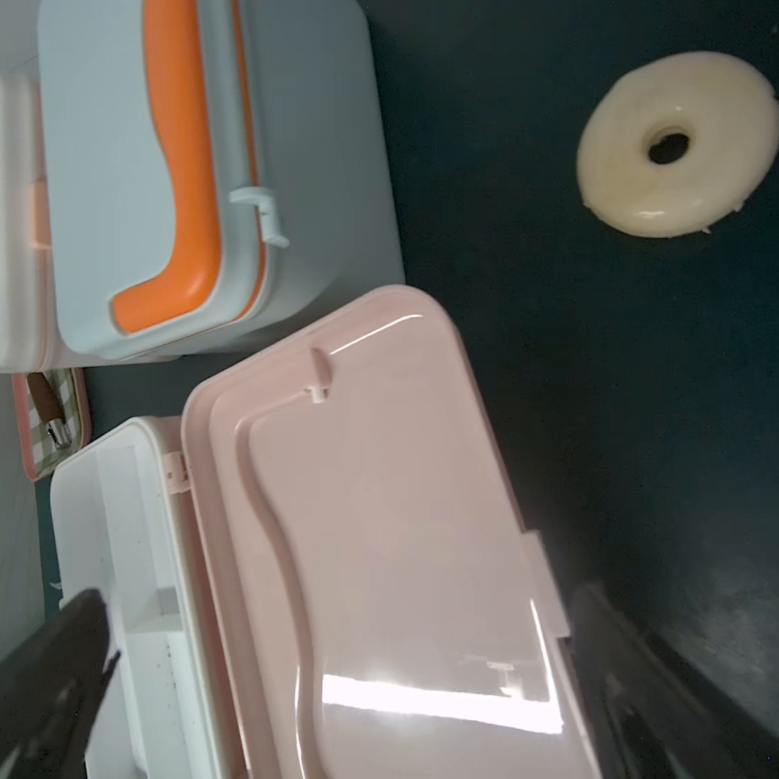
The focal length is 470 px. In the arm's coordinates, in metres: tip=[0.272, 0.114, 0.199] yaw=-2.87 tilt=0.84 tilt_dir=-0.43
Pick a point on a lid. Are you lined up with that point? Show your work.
Lid: at (386, 588)
Spot straight below the gripper: (508, 512)
Error right in the picture ≈ -0.055 m
Error up in the picture ≈ -0.043 m
Picture right, in the arm's axes = (cos(yaw), sin(yaw)) = (cos(-2.87), sin(-2.87)) = (-0.963, -0.268)
Picture up, in the arm's axes = (-sin(yaw), cos(yaw)) = (0.268, -0.963)
Move = error right × picture right + error up × picture up = -0.055 × (-0.963, -0.268) + (-0.043) × (0.268, -0.963) = (0.041, 0.056) m
New position = tip + move = (0.272, 0.114) + (0.041, 0.056) = (0.313, 0.170) m
Length of the move = √(0.041² + 0.056²) = 0.069 m
Lined up (within 0.02 m)? 0.069 ≥ 0.02, so no
